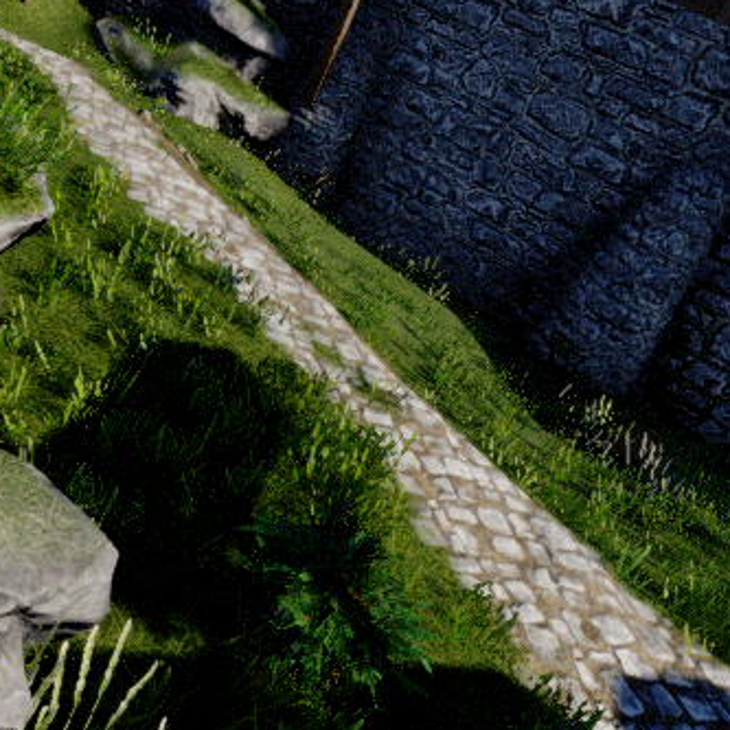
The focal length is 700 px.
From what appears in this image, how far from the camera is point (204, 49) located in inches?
663

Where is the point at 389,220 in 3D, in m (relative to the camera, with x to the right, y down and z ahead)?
(0.56, -3.95, 18.77)

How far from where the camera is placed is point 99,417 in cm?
621

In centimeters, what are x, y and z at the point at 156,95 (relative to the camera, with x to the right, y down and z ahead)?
(-513, -667, 1602)

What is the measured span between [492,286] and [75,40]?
1258cm

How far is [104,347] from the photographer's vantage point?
22.8 ft

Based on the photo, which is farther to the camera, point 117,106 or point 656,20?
point 656,20

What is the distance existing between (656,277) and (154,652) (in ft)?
44.6

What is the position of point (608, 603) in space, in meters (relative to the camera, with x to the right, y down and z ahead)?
(2.27, 2.24, 7.72)

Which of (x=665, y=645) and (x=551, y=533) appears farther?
(x=551, y=533)

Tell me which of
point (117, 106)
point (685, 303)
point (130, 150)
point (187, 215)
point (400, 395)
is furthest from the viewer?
point (685, 303)

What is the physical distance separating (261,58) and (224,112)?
176 cm

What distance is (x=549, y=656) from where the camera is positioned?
668cm

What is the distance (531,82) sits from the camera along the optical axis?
1618 centimetres

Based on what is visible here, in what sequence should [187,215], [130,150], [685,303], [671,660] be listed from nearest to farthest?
[671,660] < [187,215] < [130,150] < [685,303]

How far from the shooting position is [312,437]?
743 centimetres

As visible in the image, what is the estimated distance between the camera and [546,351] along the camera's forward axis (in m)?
16.7

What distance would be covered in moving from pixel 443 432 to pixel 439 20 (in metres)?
11.9

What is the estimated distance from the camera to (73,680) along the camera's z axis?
4.27 m

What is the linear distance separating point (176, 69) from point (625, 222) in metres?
10.9

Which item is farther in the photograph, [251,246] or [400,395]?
[251,246]

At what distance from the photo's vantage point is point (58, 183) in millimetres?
9051

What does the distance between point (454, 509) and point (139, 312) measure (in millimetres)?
3983
